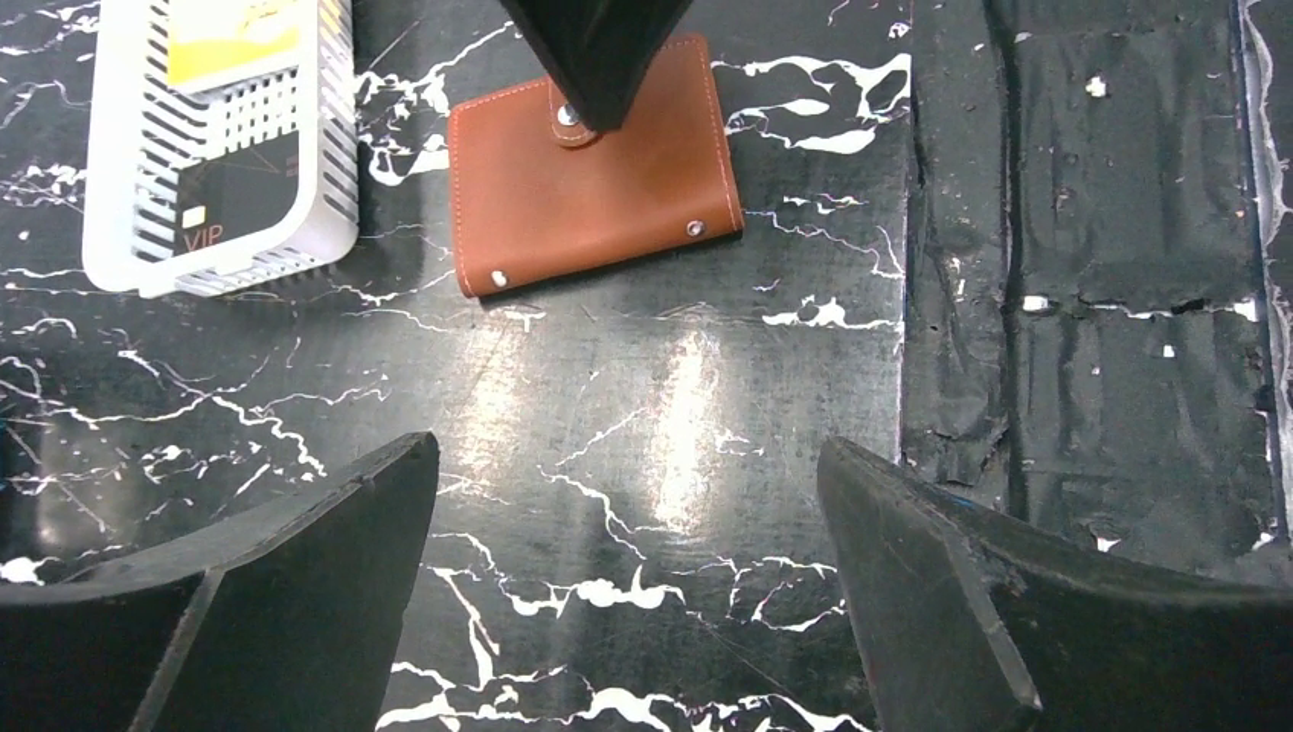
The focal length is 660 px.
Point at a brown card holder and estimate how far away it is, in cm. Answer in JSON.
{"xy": [577, 199], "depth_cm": 23.3}
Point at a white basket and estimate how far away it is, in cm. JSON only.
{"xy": [159, 130], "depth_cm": 28.9}
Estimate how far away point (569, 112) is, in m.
0.240
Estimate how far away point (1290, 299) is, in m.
0.184
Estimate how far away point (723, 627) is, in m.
0.203
